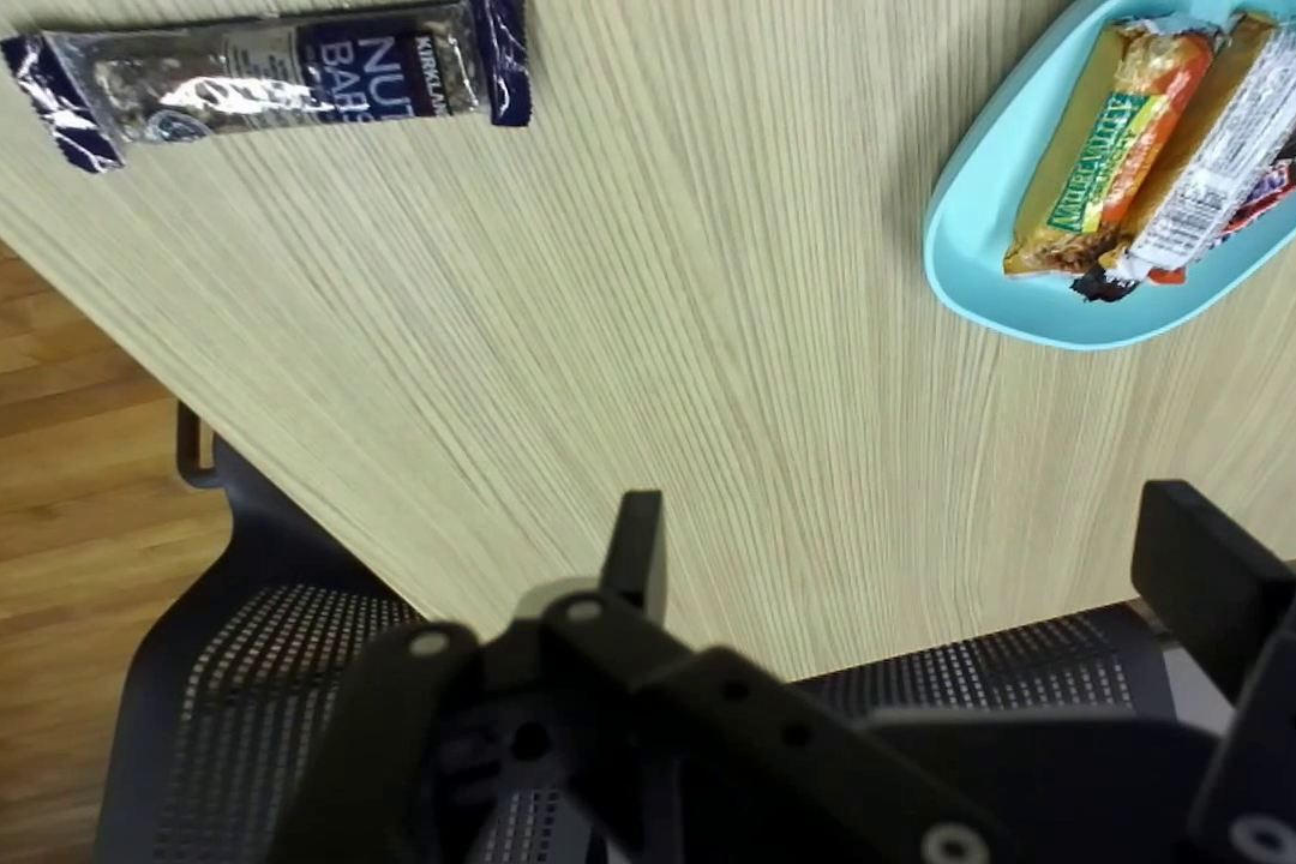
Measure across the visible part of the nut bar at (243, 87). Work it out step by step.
Physical span ~ 16.4 cm
Edges: (31, 104), (529, 66)
Span in the image = sqrt((529 - 31)**2 + (104 - 66)**2) = 499 px
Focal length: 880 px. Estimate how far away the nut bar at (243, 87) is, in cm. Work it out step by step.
Distance = focal length * physical span / span in the image = 880 * 16.4 / 499 = 28.9 cm
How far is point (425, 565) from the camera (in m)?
0.565
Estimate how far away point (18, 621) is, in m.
1.732
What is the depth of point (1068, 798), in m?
0.082
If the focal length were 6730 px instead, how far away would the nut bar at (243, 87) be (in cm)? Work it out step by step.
Distance = focal length * physical span / span in the image = 6730 * 16.4 / 499 = 221.2 cm
